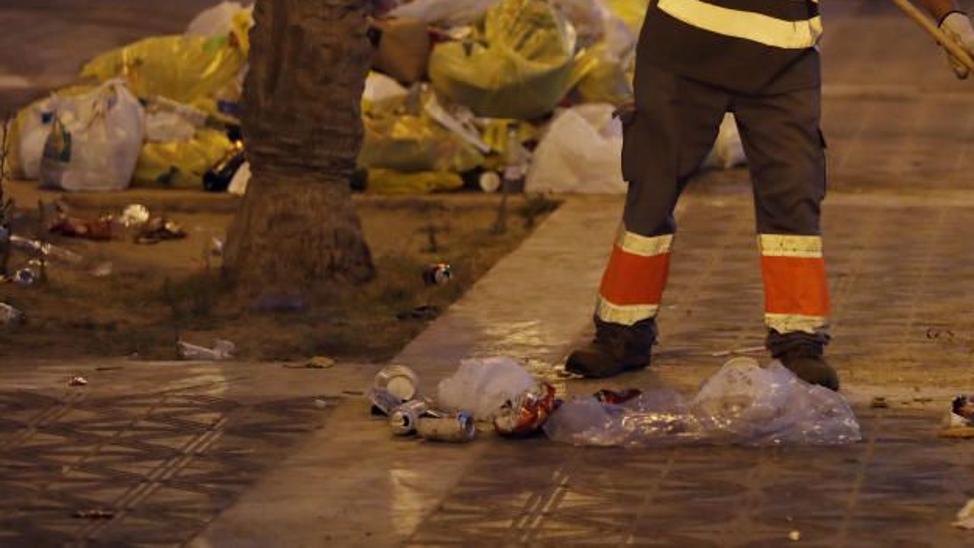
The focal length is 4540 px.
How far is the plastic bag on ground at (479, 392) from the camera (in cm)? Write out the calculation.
Edge pixels: (446, 410), (519, 360)
Real size ≈ 21.0 cm
Apparent size = √((519 − 446)² + (410 − 360)²) = 88 px
Distance = focal length × real size ÷ apparent size = 4540 × 21.0 ÷ 88 = 1083.4 cm
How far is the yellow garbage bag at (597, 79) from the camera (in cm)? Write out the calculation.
Edge pixels: (601, 44), (601, 104)
Real size ≈ 23.7 cm
Apparent size = 104 − 44 = 60 px
Distance = focal length × real size ÷ apparent size = 4540 × 23.7 ÷ 60 = 1793.3 cm
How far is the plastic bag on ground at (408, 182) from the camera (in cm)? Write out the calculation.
Edge pixels: (365, 182), (464, 184)
Real size ≈ 36.4 cm
Apparent size = √((464 − 365)² + (184 − 182)²) = 99 px
Distance = focal length × real size ÷ apparent size = 4540 × 36.4 ÷ 99 = 1669.3 cm
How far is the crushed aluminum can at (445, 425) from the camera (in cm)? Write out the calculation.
Edge pixels: (414, 426), (475, 428)
Real size ≈ 14.0 cm
Apparent size = √((475 − 414)² + (428 − 426)²) = 61 px
Distance = focal length × real size ÷ apparent size = 4540 × 14.0 ÷ 61 = 1042.0 cm
